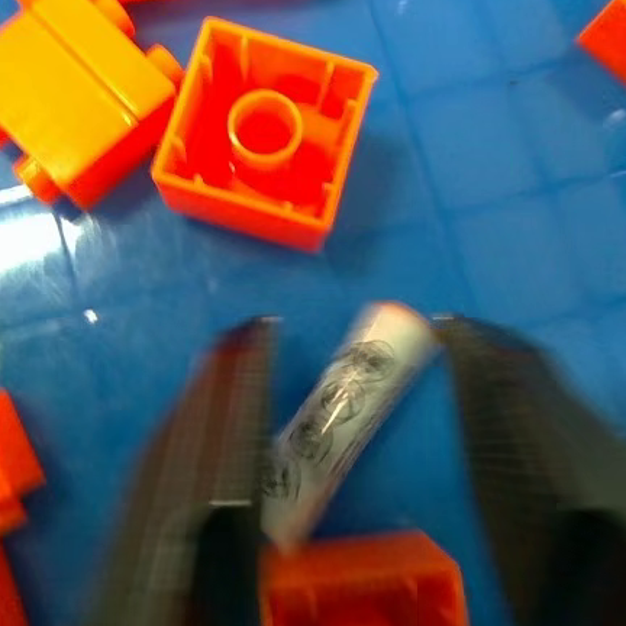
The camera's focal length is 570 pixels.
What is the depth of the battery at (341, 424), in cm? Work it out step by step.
True span ≈ 1.4 cm
Edges: (306, 399), (367, 443)
Span in pixels = √((367 − 306)² + (443 − 399)²) = 75 px
Depth = focal length × true span ÷ span in pixels = 570 × 1.4 ÷ 75 = 10.6 cm
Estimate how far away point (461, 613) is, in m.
0.093
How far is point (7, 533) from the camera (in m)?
0.110
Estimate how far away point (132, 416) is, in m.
0.117
